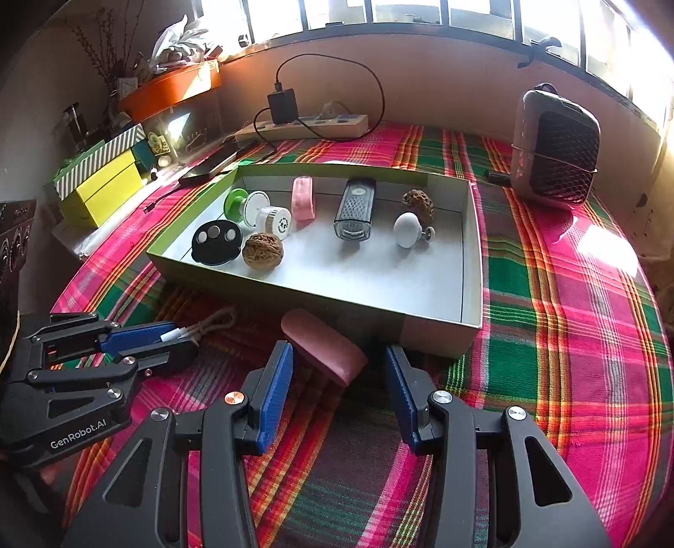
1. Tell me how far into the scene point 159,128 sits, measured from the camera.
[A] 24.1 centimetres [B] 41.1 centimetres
B
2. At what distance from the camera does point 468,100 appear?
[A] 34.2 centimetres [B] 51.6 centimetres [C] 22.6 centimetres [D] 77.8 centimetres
A
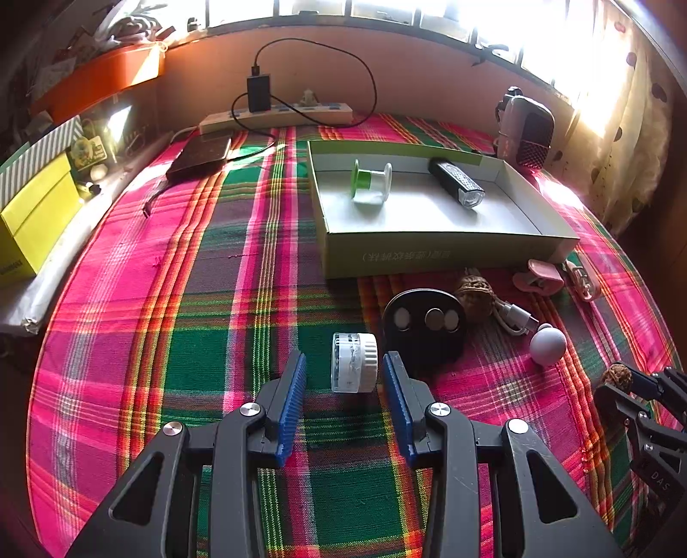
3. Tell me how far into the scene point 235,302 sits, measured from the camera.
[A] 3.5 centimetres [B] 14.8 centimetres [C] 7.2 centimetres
B
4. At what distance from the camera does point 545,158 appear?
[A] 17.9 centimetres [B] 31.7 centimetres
B
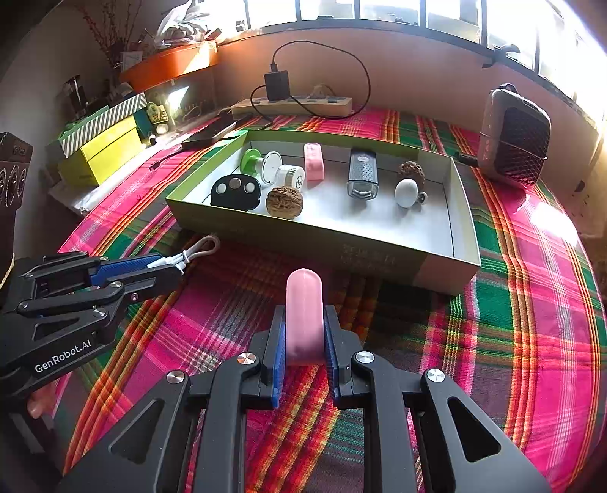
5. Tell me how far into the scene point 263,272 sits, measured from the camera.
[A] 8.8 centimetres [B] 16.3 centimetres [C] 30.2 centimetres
B
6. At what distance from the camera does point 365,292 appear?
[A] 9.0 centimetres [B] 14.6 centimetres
B
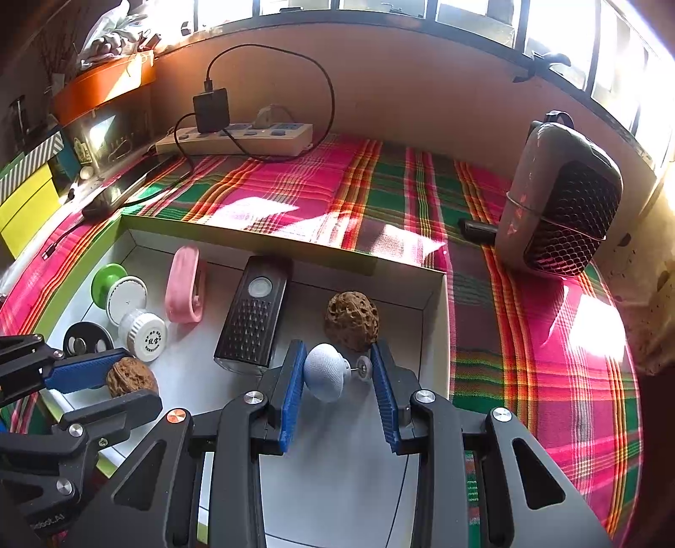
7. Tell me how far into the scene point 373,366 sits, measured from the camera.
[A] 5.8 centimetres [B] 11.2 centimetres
B
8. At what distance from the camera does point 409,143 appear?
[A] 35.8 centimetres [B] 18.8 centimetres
A
